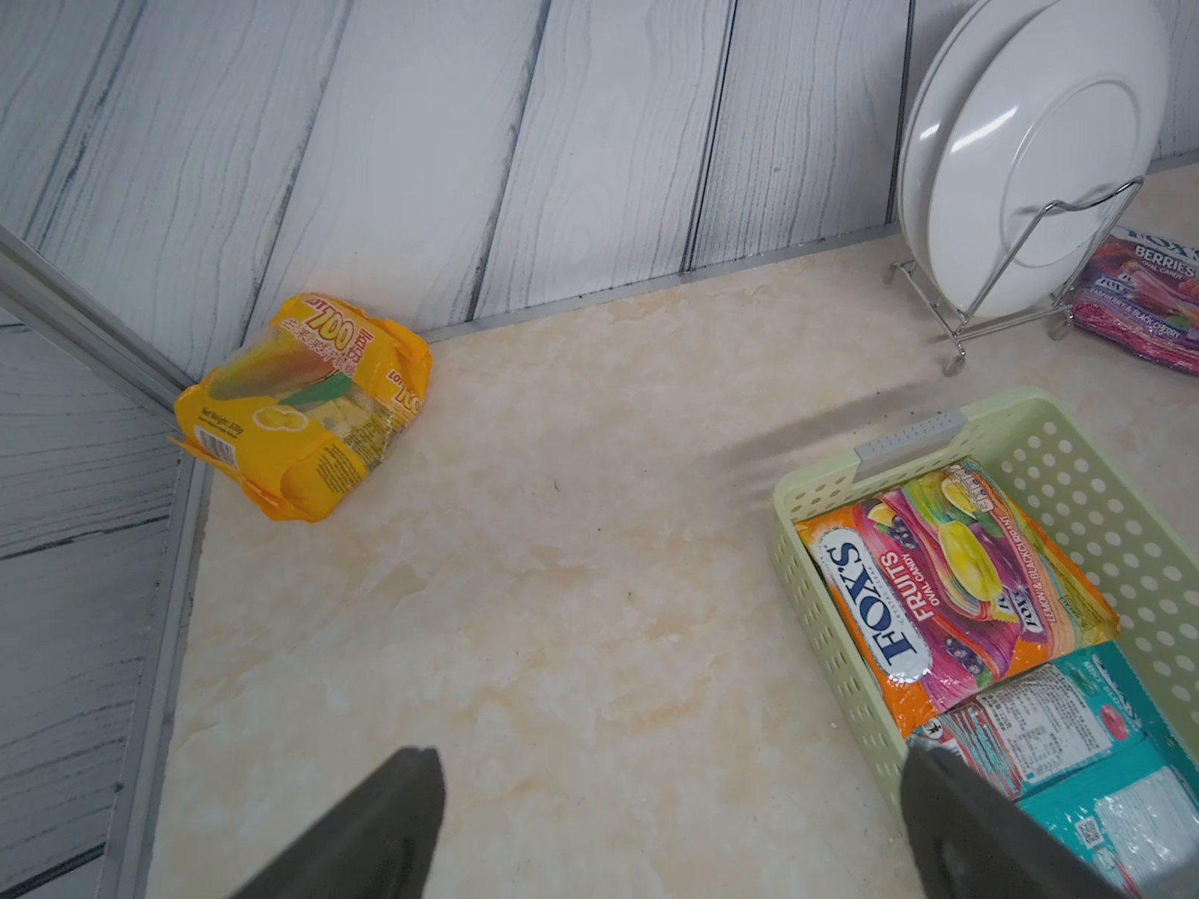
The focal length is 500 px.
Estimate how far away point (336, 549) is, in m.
0.389
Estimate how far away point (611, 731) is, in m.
0.327
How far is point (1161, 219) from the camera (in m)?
0.530
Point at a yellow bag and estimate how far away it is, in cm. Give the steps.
Location: (297, 413)
Endpoints: (244, 347), (382, 457)
Apparent size = √((382 - 244)² + (457 - 347)²) = 176 px
Physical size ≈ 13.6 cm
Distance from the camera = focal length × physical size / apparent size = 500 × 13.6 / 176 = 38.6 cm
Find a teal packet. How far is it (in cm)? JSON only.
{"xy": [1056, 719], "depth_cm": 29.3}
